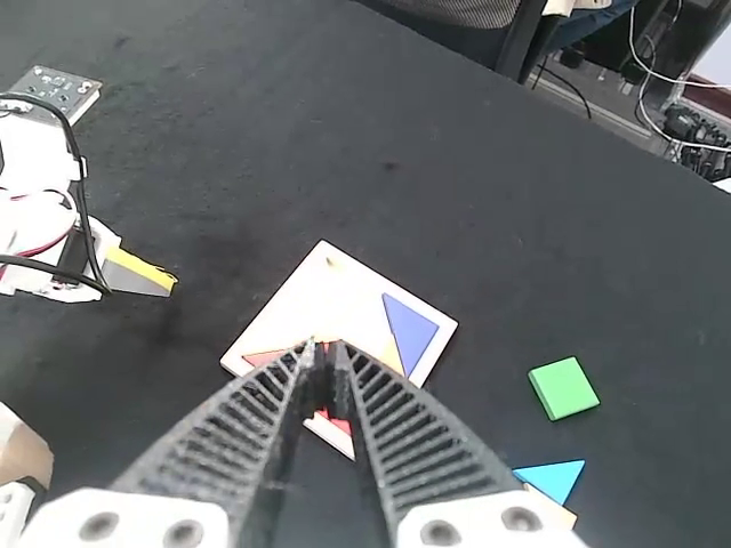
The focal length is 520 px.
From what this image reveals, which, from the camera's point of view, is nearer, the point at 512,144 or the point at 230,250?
the point at 230,250

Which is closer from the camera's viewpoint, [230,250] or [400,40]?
[230,250]

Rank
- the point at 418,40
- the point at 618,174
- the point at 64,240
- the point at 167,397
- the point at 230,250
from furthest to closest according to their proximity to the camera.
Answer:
the point at 418,40 > the point at 618,174 > the point at 230,250 > the point at 167,397 > the point at 64,240

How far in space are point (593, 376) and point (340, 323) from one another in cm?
18.9

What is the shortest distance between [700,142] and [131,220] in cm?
158.7

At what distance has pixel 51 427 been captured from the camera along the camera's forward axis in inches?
13.47

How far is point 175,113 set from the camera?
0.476 meters

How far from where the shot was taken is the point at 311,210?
0.435 metres

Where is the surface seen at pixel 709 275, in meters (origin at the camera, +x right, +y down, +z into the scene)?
(0.291, 0.008, 0.431)

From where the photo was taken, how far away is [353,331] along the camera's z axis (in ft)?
1.243

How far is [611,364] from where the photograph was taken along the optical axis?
387mm

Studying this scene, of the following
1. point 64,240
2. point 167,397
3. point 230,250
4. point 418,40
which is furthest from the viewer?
point 418,40

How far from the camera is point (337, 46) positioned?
1.746 feet

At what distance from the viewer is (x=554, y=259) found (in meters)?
0.428

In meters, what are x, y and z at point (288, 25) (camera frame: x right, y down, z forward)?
(-0.073, -0.250, 0.541)

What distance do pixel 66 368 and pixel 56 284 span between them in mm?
92

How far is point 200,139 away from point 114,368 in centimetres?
21.2

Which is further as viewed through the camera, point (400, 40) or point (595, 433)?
point (400, 40)

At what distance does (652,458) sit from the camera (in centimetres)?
35.4

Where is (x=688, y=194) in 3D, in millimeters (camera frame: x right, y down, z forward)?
(298, -65, 472)

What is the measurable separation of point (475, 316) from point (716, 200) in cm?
26.5

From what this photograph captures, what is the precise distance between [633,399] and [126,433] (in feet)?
1.157

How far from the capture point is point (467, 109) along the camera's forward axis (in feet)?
1.652
